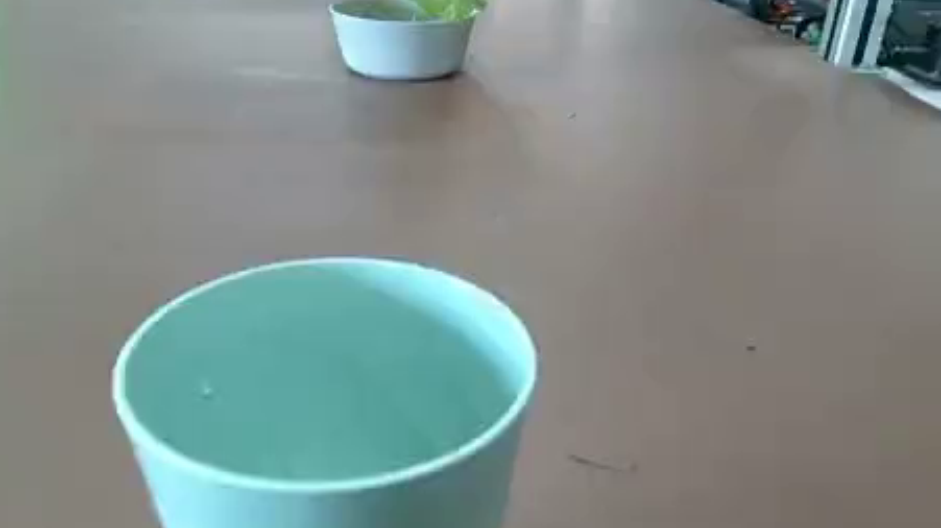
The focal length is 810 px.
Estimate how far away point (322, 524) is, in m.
0.123
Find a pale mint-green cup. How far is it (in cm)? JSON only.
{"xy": [326, 497], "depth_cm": 11.9}
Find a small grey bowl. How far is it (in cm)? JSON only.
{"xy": [403, 40], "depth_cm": 61.3}
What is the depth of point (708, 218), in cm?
42.9
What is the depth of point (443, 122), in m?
0.556
